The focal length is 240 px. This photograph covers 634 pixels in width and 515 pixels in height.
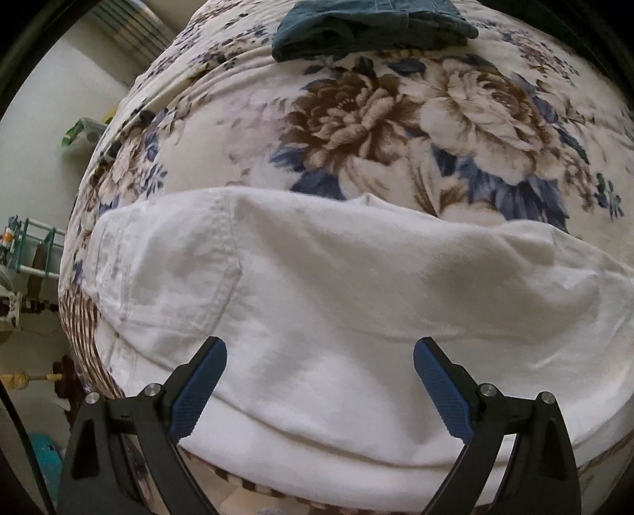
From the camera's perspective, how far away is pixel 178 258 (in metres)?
0.180

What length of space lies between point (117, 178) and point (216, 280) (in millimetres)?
375

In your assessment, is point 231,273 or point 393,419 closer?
point 393,419

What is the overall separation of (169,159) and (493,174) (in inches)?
14.94

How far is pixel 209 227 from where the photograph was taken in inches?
6.91

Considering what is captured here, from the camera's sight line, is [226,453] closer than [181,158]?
Yes

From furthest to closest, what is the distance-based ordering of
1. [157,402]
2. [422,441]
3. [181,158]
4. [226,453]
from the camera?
[181,158], [226,453], [422,441], [157,402]

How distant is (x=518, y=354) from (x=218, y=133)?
1.199ft

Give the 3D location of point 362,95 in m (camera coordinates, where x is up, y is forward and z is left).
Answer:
(0.181, 0.204, -0.047)

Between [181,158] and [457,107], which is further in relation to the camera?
[181,158]

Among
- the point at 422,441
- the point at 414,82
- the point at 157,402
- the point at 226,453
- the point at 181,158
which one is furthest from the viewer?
the point at 181,158

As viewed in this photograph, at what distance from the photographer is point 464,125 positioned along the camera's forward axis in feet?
0.554

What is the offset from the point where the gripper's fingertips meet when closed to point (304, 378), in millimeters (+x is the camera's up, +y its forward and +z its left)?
(-42, 28, 9)

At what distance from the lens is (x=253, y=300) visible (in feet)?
0.570

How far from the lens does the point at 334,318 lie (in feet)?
0.514

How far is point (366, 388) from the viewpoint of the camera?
14.7cm

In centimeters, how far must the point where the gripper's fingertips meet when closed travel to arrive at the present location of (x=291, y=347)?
4.5

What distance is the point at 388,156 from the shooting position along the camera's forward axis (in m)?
0.184

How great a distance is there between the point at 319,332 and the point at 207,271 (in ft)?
0.322

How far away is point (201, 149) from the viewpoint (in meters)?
0.248

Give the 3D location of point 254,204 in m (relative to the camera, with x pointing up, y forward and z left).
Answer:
(0.046, 0.164, 0.044)

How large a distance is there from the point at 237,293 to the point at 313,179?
0.368 feet

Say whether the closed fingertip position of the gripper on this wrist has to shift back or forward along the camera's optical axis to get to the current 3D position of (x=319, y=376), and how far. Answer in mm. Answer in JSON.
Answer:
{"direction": "forward", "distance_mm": 26}

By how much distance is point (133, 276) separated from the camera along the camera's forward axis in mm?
190

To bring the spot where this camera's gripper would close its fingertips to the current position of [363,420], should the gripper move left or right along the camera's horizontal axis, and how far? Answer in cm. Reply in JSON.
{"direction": "right", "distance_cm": 3.2}

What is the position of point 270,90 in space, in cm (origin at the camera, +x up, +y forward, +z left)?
(22.3, 23.9, 5.8)

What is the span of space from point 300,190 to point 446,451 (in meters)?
0.236
